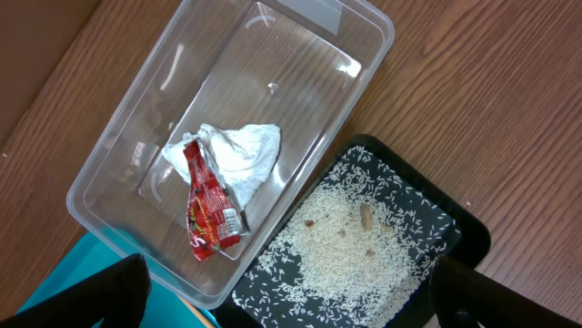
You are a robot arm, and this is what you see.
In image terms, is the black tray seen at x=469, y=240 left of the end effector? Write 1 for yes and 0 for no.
0
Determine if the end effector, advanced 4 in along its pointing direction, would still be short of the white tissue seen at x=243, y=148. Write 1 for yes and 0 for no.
1
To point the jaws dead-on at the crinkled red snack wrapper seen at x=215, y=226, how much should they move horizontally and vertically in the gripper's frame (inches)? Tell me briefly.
Shift 3.4 in left and 5.4 in down.
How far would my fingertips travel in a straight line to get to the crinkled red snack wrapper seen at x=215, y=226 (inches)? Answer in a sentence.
Distance from the claw tips to the crinkled red snack wrapper seen at x=215, y=226 is estimated at 10.4 in.
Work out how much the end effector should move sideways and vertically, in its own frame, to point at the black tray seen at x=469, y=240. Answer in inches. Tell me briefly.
Go 8.0 in right and 5.7 in down.
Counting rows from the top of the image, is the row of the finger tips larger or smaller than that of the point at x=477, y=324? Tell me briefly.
The row number is smaller for the finger tips.
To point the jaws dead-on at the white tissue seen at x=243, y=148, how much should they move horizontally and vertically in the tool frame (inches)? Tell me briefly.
Shift 2.2 in left and 2.3 in down.
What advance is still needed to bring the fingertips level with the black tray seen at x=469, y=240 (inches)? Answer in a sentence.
The black tray seen at x=469, y=240 lies ahead of the gripper tips, along the gripper axis, by 7.6 in.
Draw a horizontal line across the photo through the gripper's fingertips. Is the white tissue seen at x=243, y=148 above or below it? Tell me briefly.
The white tissue seen at x=243, y=148 appears above the gripper's fingertips in the photo.
